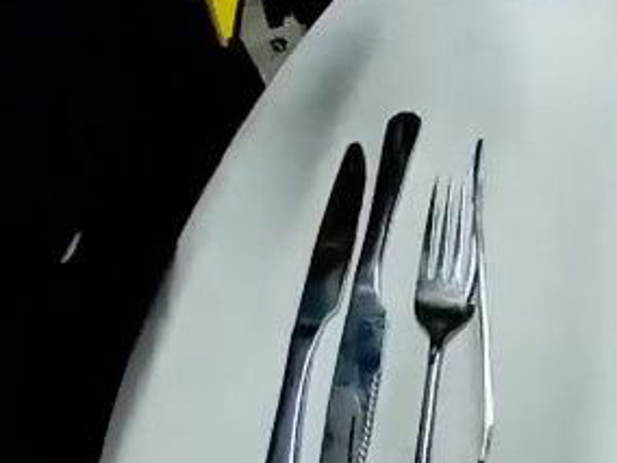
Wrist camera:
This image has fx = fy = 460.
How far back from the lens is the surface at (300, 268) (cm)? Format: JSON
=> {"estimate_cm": 22.1}
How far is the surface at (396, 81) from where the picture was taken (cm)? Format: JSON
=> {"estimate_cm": 28.7}
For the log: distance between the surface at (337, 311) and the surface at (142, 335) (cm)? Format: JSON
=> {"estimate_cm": 10.9}
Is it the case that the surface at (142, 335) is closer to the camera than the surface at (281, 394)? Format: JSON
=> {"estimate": false}
